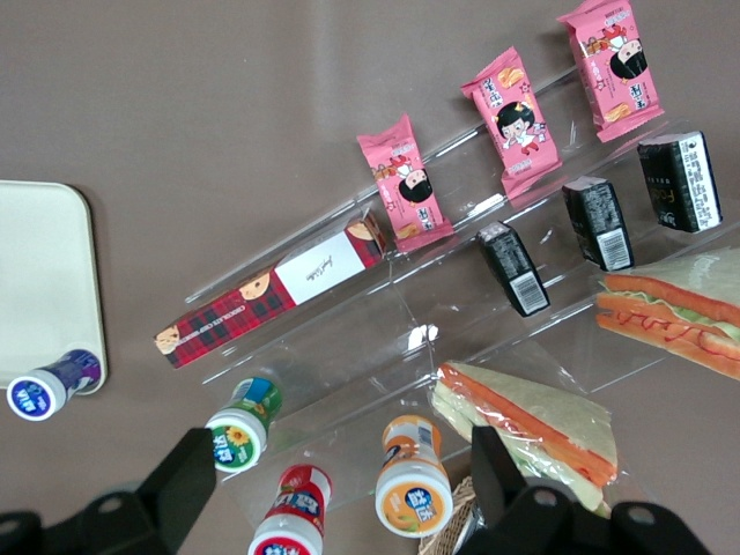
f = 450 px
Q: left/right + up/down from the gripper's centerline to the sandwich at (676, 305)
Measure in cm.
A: 20.6 cm right and 1.8 cm up, then it's aligned.
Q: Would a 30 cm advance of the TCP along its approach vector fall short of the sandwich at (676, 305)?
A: Nope.
